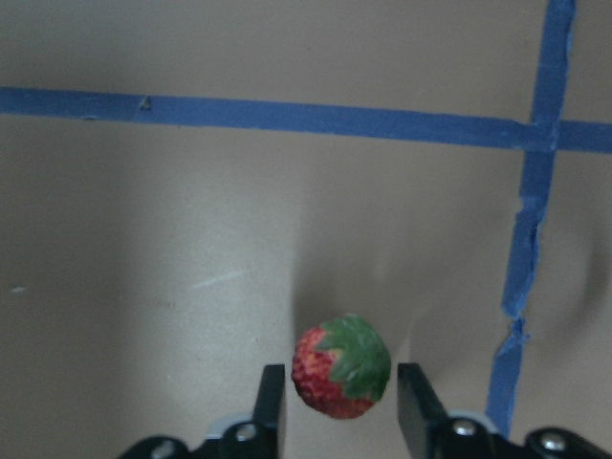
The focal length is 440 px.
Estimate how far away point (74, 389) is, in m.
0.177
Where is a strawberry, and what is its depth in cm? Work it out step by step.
Location: (340, 372)
Edges: (295, 388), (388, 351)
Size in pixels = sqrt((388 - 295)^2 + (388 - 351)^2) = 100 px
Real size ≈ 3.3 cm
Depth = focal length * real size / size in pixels = 440 * 3.3 / 100 = 14.5 cm
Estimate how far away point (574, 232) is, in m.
0.150
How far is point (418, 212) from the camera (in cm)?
15.4
